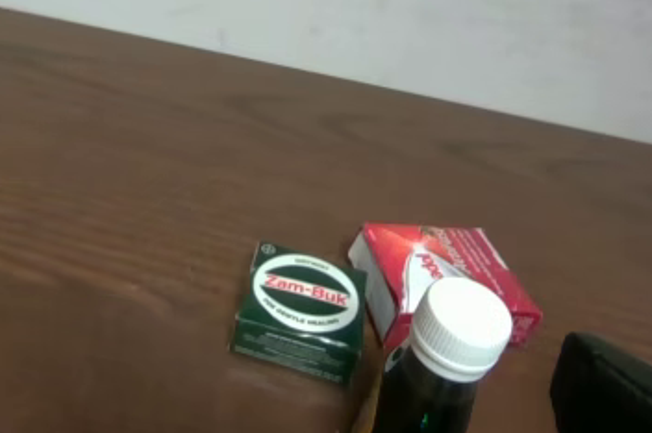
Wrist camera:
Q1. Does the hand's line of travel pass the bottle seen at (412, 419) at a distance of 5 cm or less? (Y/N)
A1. N

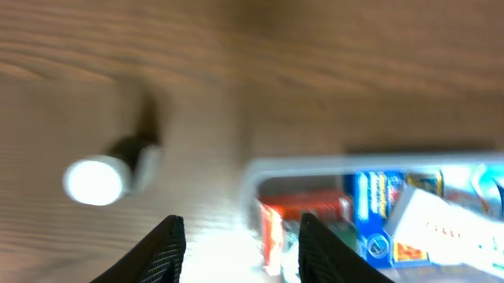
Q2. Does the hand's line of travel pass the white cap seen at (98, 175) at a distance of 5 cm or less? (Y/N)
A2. N

